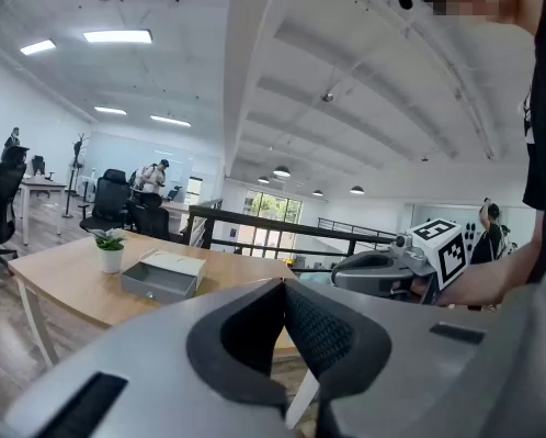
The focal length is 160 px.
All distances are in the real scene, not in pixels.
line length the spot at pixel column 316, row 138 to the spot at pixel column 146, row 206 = 5.07 m
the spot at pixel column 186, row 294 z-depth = 0.50 m
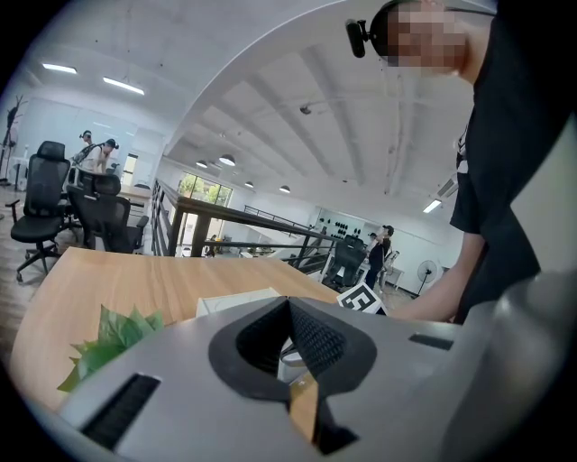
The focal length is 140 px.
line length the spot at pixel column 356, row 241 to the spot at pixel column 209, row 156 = 7.08 m
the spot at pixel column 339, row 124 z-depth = 2.62 m
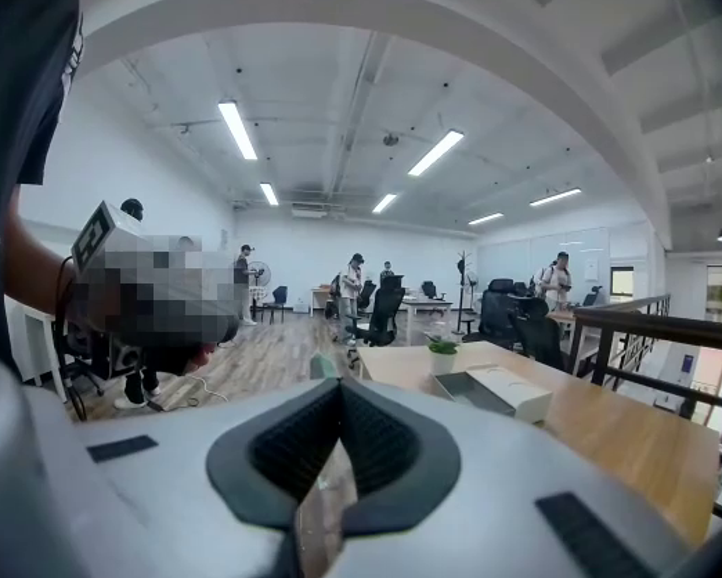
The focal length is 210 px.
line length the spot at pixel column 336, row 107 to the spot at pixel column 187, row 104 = 2.15 m
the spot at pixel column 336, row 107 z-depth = 2.34 m
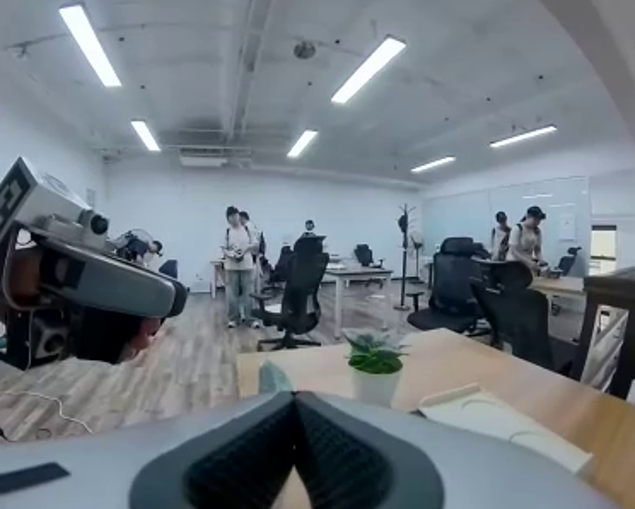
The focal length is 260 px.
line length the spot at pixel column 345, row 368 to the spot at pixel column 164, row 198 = 5.47 m
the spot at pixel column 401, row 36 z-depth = 2.71 m
